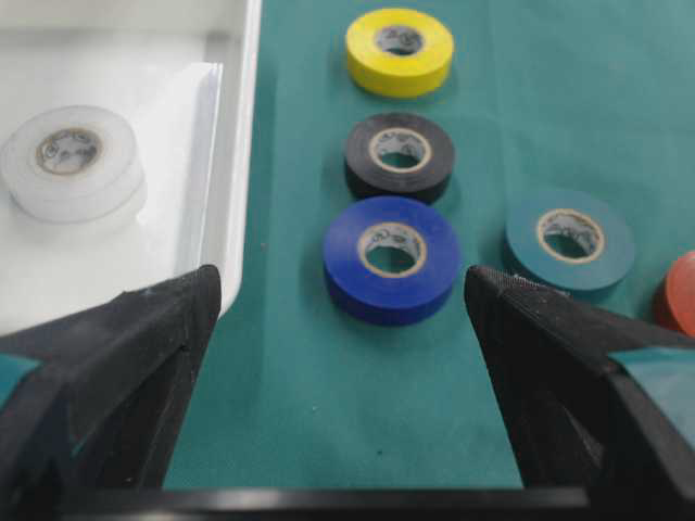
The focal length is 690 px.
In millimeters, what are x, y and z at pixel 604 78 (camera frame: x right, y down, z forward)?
(188, -125, 487)

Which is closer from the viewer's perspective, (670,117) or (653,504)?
(653,504)

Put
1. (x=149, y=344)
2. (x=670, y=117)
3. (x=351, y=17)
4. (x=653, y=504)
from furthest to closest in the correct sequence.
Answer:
(x=351, y=17)
(x=670, y=117)
(x=149, y=344)
(x=653, y=504)

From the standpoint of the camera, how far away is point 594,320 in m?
0.12

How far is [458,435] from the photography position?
328 millimetres

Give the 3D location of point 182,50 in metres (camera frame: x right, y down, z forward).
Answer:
(-0.109, -0.145, 0.487)

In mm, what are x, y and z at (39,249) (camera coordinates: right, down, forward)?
(-165, -4, 382)

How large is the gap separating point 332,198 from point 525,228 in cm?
11.2

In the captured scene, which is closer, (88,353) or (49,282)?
(88,353)

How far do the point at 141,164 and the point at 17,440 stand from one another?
34.9 centimetres

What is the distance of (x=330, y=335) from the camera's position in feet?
1.17

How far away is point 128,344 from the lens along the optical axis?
107 mm

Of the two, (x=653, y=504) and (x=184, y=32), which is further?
(x=184, y=32)

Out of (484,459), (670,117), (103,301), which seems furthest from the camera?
(670,117)

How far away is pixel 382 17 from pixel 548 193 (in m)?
0.18

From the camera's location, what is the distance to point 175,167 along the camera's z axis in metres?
0.42

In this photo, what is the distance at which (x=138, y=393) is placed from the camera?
0.13 m

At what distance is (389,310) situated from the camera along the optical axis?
34.8 cm

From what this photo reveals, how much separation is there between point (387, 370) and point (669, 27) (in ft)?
1.23

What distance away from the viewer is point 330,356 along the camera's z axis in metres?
0.35

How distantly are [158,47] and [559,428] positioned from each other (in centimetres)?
43.5

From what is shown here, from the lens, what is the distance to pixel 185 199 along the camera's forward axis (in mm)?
408

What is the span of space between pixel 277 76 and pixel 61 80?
14.5 centimetres
